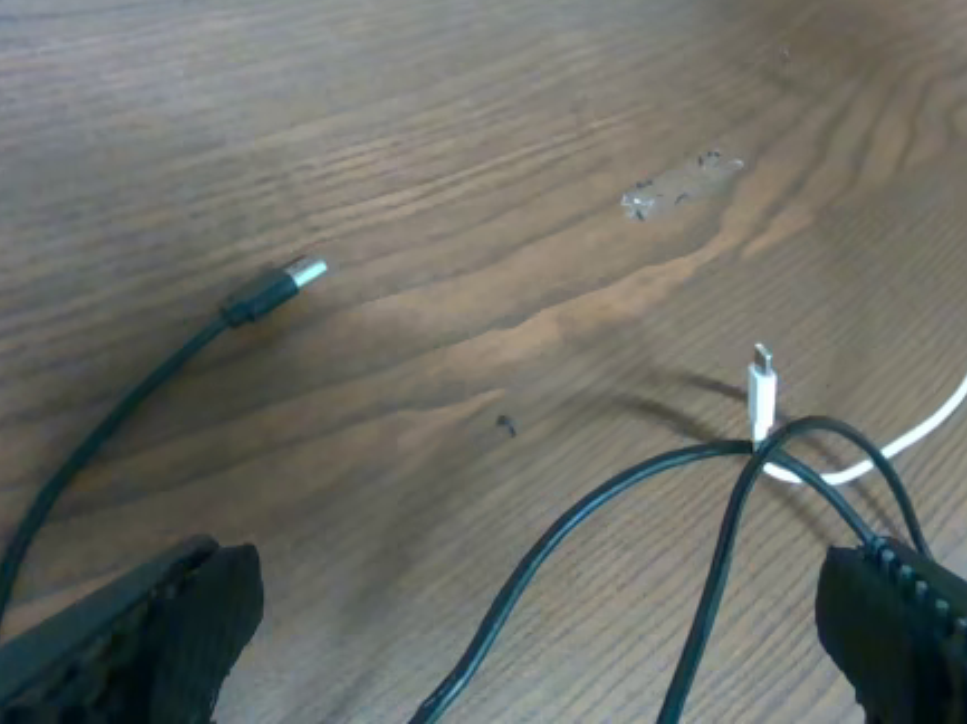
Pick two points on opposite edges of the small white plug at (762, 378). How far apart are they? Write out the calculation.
Real size ≈ 4.0 cm
Edges: (762, 345), (762, 439)
Apparent size = 439 - 345 = 94 px
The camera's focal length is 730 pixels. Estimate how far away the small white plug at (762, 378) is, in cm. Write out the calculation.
Depth = focal length × real size / apparent size = 730 × 4.0 / 94 = 31.1 cm
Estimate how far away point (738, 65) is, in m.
0.40
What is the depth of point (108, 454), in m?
0.20
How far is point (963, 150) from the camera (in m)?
0.45
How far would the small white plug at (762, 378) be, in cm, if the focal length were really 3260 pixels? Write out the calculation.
Depth = focal length × real size / apparent size = 3260 × 4.0 / 94 = 138.7 cm
